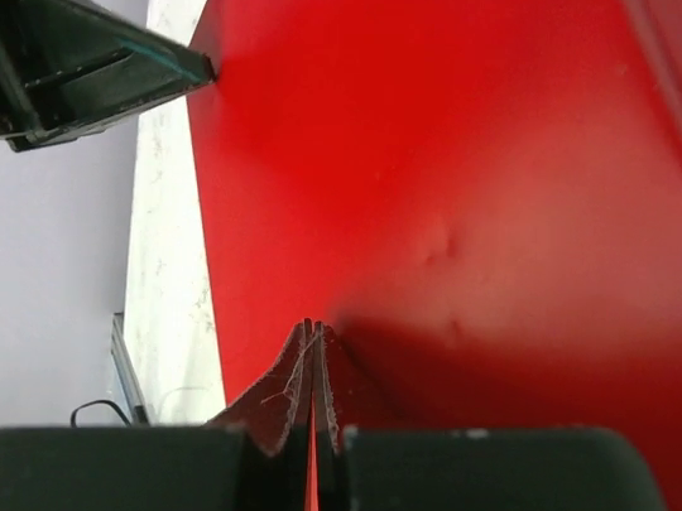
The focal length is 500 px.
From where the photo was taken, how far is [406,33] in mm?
119

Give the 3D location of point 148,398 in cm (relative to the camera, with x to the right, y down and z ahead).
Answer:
(-25.3, 18.8, 63.2)

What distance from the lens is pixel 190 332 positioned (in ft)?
1.576

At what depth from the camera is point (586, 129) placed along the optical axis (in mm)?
83

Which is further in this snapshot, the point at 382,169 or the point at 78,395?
the point at 78,395

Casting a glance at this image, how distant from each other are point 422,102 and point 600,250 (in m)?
0.053

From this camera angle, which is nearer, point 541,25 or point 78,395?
point 541,25

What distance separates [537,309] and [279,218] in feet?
0.345

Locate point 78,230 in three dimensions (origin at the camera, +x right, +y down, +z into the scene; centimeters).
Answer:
(-39.3, -3.8, 72.1)

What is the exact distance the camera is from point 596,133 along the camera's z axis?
82 millimetres

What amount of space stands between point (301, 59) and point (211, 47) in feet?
0.306

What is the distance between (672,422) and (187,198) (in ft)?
1.499

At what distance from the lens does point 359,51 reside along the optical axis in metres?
0.135

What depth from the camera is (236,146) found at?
8.20 inches

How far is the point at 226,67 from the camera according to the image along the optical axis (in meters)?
0.218

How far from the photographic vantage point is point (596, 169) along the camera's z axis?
8.2 cm

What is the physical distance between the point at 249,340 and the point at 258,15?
0.126m

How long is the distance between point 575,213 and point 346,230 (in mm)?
68

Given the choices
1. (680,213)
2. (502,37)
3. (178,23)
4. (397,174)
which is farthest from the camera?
(178,23)

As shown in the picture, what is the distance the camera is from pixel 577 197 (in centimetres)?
8.5

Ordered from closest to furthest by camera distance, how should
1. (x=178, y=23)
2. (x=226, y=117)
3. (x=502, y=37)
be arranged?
(x=502, y=37)
(x=226, y=117)
(x=178, y=23)

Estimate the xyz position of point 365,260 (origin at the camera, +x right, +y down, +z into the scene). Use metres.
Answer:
(0.006, 0.001, 0.134)
